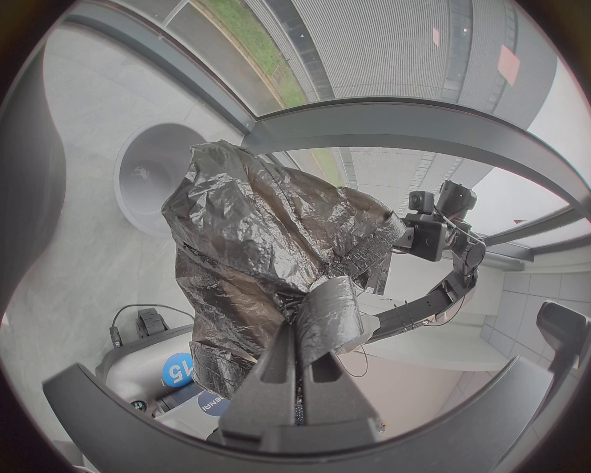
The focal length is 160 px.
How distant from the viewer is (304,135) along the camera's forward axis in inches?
19.32

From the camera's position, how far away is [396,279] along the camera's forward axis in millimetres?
1877

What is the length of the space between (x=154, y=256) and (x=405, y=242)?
63.0 cm

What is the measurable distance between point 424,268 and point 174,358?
2484 millimetres

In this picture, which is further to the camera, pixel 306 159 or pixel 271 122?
pixel 306 159

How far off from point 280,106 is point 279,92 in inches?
2.80

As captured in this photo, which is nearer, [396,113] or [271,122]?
[396,113]

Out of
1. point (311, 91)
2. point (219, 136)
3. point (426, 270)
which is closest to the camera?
point (311, 91)

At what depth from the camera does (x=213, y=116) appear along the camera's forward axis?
47.6 cm

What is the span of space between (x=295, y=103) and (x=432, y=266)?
2.369 metres

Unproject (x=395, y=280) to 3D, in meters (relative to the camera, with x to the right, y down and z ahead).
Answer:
(1.340, 0.580, 1.885)

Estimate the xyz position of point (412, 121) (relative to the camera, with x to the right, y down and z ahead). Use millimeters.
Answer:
(349, -344, 341)

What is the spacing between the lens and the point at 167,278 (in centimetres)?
44.3

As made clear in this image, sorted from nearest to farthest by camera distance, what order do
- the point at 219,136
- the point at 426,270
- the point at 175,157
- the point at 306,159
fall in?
1. the point at 175,157
2. the point at 219,136
3. the point at 306,159
4. the point at 426,270

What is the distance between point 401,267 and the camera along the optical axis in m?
1.866

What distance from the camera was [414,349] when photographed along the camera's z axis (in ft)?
4.316

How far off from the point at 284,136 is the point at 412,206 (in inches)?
19.96

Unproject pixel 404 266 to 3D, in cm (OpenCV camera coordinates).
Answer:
(144.6, 38.7, 185.0)

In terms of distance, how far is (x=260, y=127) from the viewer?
0.592 metres

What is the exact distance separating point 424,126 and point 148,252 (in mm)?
907

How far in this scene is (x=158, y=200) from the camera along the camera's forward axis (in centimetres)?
38.2

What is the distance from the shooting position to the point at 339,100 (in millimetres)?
447

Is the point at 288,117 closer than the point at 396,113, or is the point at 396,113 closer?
the point at 396,113
